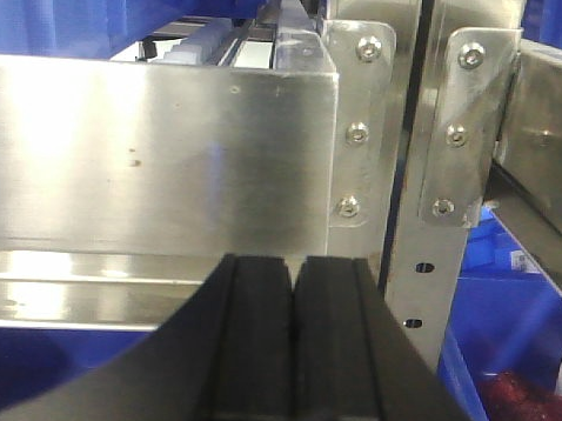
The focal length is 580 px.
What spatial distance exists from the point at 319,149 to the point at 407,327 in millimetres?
300

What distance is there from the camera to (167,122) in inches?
7.22

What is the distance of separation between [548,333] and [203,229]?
804mm

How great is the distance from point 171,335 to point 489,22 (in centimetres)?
27.7

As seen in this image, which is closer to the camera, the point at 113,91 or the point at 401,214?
the point at 113,91

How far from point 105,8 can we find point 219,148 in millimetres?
138

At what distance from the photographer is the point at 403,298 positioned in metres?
0.393

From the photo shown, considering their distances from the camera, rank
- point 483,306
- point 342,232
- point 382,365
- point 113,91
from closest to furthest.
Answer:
point 382,365 → point 113,91 → point 342,232 → point 483,306

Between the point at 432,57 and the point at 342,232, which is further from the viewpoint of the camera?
the point at 342,232

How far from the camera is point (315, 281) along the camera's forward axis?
10.1 cm

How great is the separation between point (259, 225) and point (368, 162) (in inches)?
5.96

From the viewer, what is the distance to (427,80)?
1.039 ft

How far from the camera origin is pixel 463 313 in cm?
91.3

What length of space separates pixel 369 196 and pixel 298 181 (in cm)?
16.1

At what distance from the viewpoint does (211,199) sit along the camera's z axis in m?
0.207

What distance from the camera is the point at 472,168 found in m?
0.348

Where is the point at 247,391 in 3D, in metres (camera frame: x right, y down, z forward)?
(-0.004, 0.023, 0.075)

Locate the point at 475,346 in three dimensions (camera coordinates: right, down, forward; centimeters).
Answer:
(29.4, 20.4, 89.7)

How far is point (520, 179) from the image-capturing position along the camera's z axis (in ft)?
1.044

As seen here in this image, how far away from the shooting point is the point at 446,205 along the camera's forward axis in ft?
1.183

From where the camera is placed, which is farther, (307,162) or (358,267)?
(307,162)

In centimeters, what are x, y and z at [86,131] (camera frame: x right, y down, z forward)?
(-6.3, -2.6, 18.6)

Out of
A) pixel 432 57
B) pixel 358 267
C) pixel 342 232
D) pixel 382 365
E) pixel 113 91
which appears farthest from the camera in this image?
pixel 342 232
